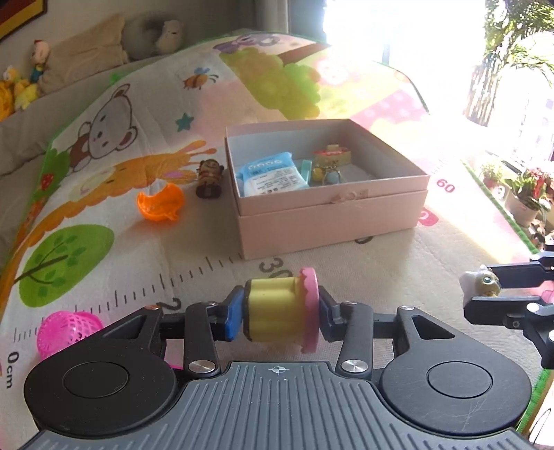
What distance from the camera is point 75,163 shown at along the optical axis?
531mm

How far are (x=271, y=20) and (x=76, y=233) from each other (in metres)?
0.86

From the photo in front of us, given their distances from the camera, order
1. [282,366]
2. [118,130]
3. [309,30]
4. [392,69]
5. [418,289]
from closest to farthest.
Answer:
[282,366]
[418,289]
[392,69]
[118,130]
[309,30]

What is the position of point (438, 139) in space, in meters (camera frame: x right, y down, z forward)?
(0.305, -0.168, 0.404)

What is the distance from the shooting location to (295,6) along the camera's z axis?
733 millimetres

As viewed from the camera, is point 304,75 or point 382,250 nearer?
point 382,250

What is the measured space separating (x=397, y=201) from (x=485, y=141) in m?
1.79

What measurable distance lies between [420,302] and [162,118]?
1.944 feet

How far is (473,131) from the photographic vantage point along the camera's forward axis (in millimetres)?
1287

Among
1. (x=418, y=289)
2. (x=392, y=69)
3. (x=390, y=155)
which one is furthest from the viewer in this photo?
(x=392, y=69)

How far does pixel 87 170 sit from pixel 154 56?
76.8cm

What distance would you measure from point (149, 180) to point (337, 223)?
0.29 meters

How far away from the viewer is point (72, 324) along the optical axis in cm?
14.7

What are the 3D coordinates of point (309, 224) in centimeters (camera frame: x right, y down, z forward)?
(2.8, -0.4, 23.0)

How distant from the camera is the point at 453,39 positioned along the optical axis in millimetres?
1267

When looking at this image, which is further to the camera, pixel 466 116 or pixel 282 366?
pixel 466 116

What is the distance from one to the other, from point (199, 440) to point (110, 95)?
2.614 feet

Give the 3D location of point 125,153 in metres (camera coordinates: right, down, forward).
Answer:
(-0.352, -0.174, 0.509)

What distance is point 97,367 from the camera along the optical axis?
50 millimetres

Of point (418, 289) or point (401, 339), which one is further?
point (418, 289)

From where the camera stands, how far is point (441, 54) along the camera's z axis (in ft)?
4.94

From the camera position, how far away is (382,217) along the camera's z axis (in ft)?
0.81

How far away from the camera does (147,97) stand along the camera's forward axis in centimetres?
51.7
